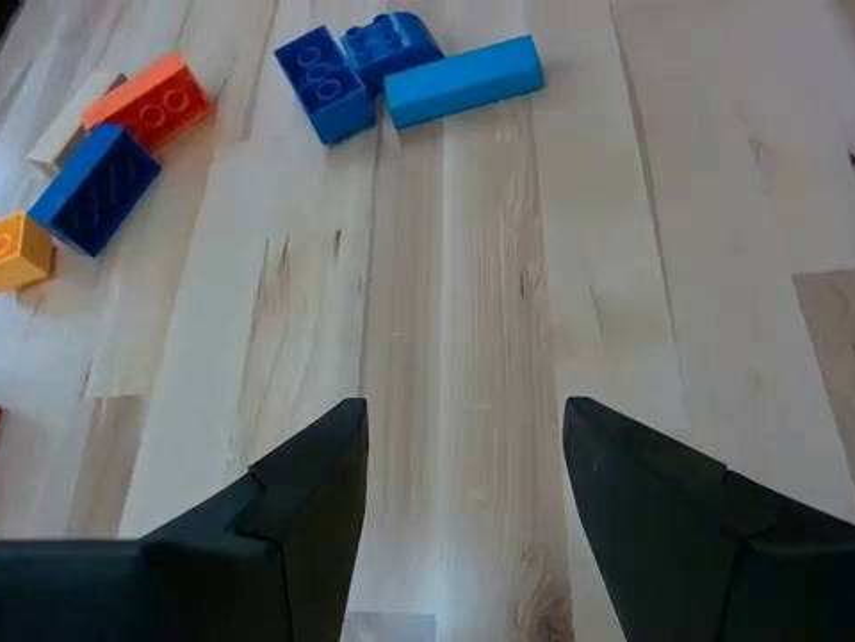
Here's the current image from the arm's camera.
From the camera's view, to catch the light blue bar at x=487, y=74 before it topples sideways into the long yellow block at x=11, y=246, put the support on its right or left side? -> left
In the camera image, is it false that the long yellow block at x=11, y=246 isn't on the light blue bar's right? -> no
